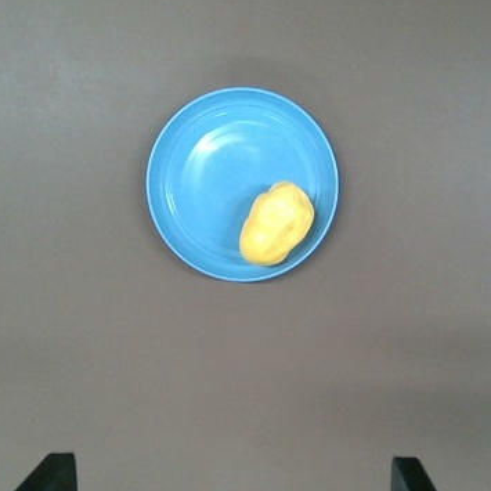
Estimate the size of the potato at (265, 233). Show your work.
Real size ≈ 9.0 cm
Endpoints: (243, 257), (304, 193)
Size in the image = √((304 − 243)² + (257 − 193)²) = 88 px
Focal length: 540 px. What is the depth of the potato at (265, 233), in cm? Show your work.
Depth = focal length × real size ÷ size in the image = 540 × 9.0 ÷ 88 = 55.2 cm
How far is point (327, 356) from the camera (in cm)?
60.6
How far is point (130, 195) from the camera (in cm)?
57.3
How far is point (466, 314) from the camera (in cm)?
60.0
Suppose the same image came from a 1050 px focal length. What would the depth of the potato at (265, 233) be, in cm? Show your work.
Depth = focal length × real size ÷ size in the image = 1050 × 9.0 ÷ 88 = 107.4 cm
